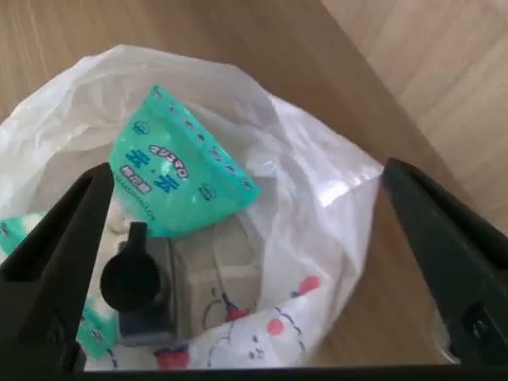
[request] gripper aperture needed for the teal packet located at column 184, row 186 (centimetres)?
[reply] It's about 11.4 cm across.
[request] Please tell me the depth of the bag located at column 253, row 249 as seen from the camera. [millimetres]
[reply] The camera is 302 mm from the bag located at column 253, row 249.
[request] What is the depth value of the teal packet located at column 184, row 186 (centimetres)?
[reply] Close to 29.6 cm.
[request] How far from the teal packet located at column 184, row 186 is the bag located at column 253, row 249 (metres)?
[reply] Approximately 0.081 m.
